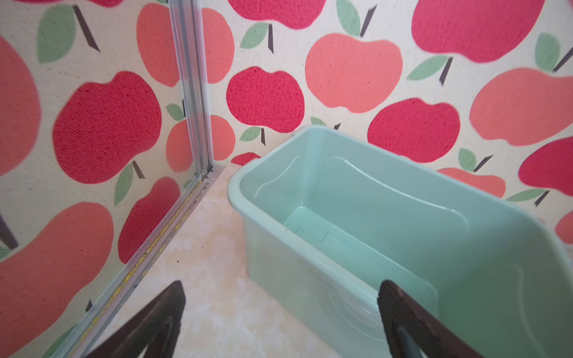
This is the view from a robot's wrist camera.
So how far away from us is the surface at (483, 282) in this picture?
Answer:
Looks like 0.281 meters.
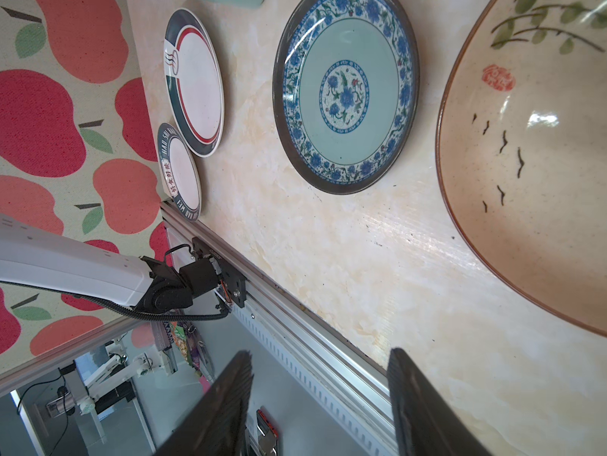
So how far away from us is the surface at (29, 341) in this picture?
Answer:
Looks like 0.637 meters.
